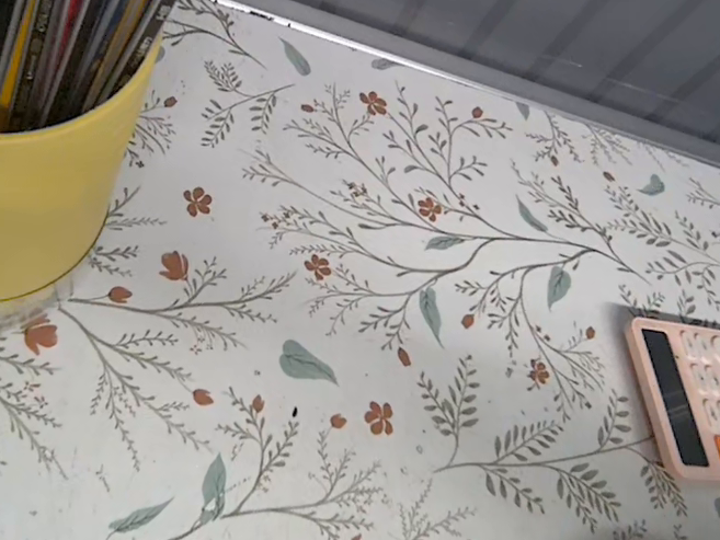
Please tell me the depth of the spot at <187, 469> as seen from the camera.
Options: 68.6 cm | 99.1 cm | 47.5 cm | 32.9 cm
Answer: 32.9 cm
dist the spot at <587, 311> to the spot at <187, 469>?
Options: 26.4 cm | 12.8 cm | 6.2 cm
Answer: 26.4 cm
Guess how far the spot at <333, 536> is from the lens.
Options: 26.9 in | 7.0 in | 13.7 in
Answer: 13.7 in
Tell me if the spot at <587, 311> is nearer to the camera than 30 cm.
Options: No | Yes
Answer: No
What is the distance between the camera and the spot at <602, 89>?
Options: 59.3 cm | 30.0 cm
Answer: 59.3 cm
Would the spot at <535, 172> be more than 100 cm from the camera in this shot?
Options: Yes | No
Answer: No
